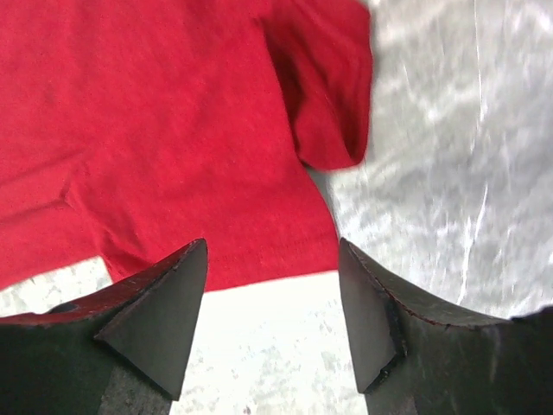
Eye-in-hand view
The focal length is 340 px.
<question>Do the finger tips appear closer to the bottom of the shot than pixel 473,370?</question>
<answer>No</answer>
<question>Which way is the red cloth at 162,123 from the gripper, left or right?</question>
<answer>Left</answer>
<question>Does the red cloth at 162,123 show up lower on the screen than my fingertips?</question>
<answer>No</answer>
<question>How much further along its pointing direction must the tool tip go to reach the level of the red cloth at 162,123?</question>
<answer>0.114m</answer>
